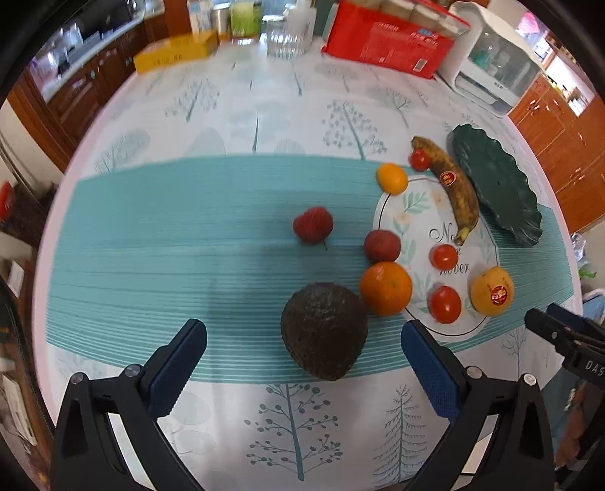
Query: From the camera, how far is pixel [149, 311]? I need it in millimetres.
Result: 174mm
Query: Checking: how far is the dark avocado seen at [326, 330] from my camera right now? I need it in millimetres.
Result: 135mm
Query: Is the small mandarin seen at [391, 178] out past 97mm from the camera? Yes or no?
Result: yes
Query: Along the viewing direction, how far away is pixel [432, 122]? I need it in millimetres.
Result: 311mm
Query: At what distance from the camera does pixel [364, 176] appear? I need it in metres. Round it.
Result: 0.25m
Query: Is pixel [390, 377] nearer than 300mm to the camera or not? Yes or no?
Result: yes
